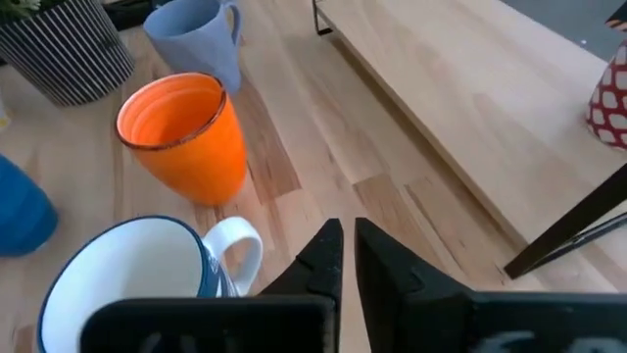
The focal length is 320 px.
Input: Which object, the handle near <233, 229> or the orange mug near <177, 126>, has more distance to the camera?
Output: Looks like the orange mug.
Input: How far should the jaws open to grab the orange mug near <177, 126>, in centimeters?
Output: 8.2 cm
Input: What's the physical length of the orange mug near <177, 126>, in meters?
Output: About 0.118 m, I think.
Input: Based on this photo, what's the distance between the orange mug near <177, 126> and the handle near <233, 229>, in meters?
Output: ~0.152 m
